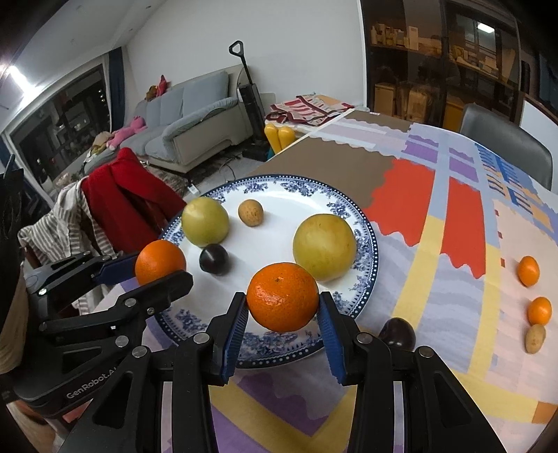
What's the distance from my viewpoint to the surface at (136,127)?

I'd estimate 257.8 centimeters.

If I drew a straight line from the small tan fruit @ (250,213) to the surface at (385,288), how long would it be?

Roughly 14.1 centimeters in a straight line.

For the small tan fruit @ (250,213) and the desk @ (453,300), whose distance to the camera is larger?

That's the small tan fruit.

